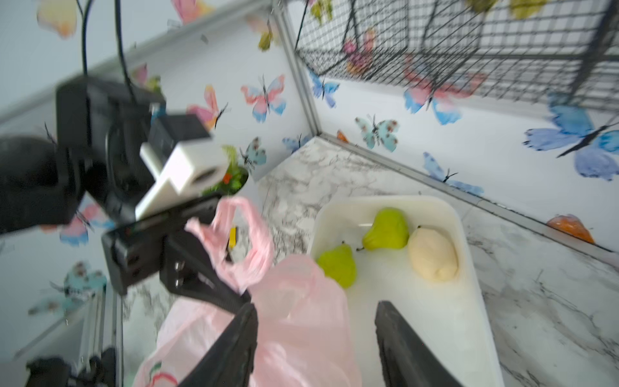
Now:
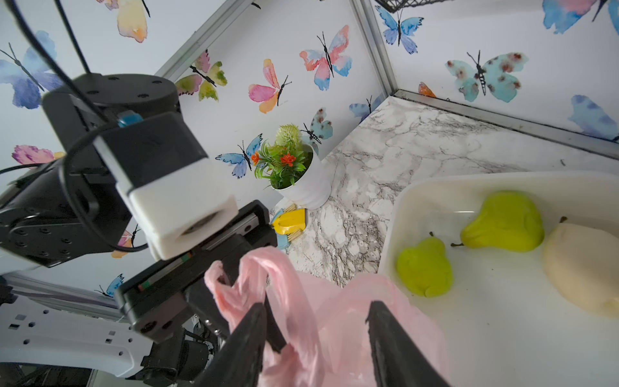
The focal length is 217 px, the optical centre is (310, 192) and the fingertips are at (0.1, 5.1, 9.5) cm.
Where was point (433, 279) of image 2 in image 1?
[343, 273]
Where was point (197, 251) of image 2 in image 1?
[175, 214]
